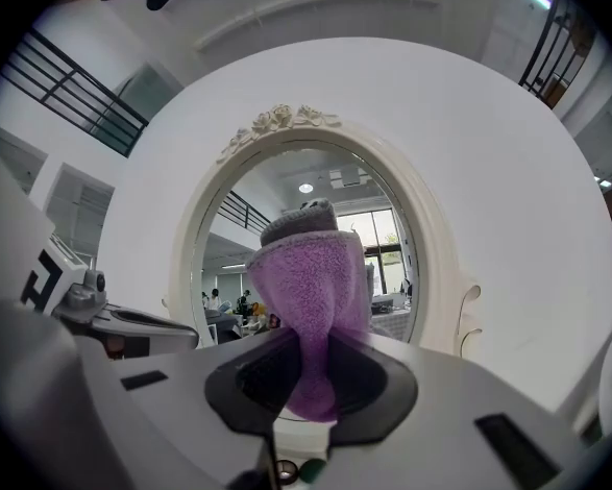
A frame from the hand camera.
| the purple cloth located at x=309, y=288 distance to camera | 9.5 cm |
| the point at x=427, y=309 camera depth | 15.6 cm |
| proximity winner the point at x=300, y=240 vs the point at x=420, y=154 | The point at x=300, y=240 |
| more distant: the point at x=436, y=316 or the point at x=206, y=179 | The point at x=206, y=179 |
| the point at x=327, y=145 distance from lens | 30.9 cm |
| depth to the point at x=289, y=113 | 29.6 cm |
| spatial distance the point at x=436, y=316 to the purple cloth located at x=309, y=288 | 18.1 cm |
